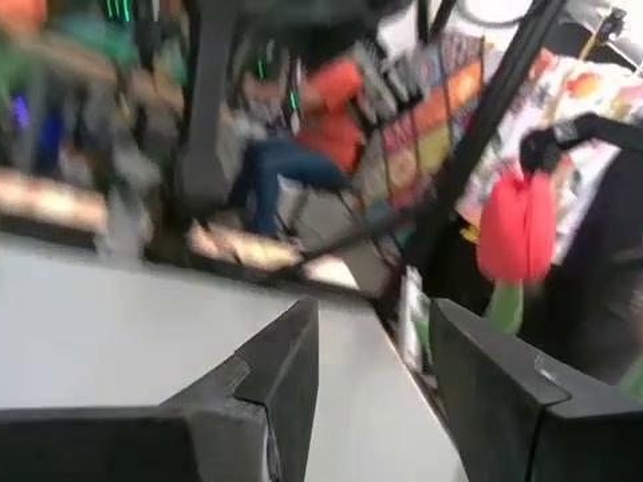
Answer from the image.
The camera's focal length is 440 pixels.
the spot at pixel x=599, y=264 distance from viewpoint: 1961 millimetres
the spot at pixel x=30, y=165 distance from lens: 1756 millimetres
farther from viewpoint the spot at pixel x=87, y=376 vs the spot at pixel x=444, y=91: The spot at pixel x=444, y=91
